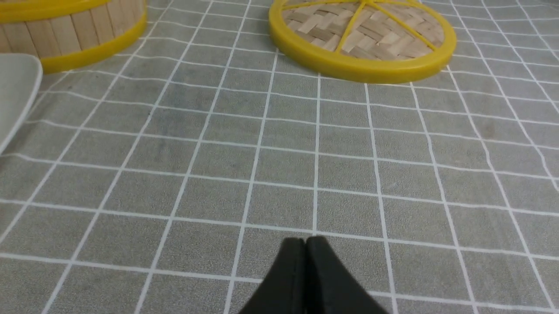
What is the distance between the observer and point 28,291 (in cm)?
22.5

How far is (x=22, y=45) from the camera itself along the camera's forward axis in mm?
353

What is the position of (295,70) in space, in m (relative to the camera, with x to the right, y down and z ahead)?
(0.008, -0.101, 0.426)

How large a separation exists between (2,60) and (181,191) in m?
0.21

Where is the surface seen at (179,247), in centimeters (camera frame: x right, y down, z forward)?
(-7.0, 5.3, 25.5)

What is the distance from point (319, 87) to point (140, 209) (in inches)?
8.62

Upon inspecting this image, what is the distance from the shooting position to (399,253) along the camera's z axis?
0.27 meters

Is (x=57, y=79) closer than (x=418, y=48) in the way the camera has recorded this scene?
Yes

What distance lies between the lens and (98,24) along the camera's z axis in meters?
0.39

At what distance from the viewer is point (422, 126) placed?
14.68 inches

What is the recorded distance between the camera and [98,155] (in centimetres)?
30.9

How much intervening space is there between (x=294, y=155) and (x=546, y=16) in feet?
1.72

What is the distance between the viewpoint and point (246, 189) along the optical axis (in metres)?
0.29

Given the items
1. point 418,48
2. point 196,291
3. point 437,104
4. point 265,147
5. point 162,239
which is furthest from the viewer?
point 418,48

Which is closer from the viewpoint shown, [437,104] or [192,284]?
[192,284]

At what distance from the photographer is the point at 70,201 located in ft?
0.90

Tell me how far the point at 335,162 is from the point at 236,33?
23.8 cm

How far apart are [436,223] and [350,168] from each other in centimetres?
7.7

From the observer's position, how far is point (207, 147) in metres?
0.33

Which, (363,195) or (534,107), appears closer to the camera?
(363,195)

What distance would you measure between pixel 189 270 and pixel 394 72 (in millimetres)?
291

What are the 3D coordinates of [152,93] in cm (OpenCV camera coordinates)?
(-12.7, -6.6, 37.2)

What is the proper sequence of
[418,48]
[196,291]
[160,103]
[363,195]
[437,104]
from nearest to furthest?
1. [196,291]
2. [363,195]
3. [160,103]
4. [437,104]
5. [418,48]
